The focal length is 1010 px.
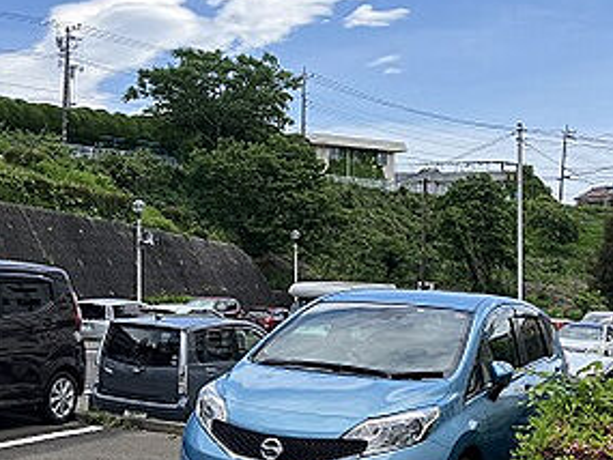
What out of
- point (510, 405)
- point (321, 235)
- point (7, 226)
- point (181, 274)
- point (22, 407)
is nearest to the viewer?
point (510, 405)

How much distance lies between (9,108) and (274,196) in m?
15.8

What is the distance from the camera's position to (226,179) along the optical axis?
47.2 metres

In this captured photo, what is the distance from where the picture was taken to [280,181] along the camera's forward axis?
155 feet

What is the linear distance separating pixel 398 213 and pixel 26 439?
5230 cm

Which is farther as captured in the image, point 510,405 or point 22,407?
point 22,407

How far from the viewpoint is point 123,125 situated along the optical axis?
5860cm

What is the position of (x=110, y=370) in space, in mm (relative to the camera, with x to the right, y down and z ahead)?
(-2097, 1513, 10675)

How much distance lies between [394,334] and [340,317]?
1.61ft

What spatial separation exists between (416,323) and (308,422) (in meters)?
1.56

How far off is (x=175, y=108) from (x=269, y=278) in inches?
515

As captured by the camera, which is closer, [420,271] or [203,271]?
[203,271]

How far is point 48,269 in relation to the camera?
10.2 meters

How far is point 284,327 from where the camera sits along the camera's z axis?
23.8ft

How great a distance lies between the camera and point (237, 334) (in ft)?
37.5

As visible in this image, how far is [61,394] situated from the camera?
10.1 m

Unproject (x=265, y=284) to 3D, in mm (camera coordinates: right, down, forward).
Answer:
(-1929, 2556, 47201)

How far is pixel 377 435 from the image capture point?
18.7 feet

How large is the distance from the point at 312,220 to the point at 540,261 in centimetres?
1974

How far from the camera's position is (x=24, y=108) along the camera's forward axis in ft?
176

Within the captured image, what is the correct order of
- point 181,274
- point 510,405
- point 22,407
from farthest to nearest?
point 181,274 > point 22,407 > point 510,405

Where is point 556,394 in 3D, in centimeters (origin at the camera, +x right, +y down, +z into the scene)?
(127, 85, 540)

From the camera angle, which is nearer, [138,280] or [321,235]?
[138,280]
